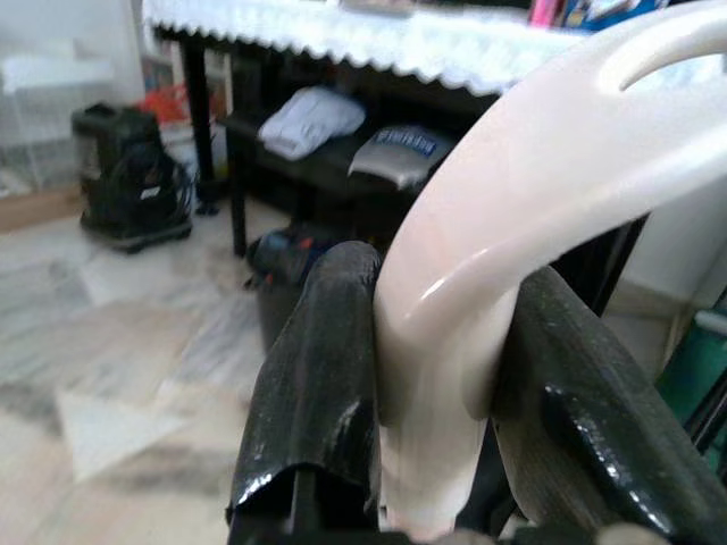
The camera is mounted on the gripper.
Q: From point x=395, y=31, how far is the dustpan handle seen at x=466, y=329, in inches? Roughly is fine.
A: ~39 in
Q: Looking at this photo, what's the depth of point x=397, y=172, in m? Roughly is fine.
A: ~0.93 m
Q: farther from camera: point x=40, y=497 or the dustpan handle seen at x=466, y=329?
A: point x=40, y=497
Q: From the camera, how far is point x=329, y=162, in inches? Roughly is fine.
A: ~40 in
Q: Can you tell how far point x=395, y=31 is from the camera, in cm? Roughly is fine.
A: ~93 cm
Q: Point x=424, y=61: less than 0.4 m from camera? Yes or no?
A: no
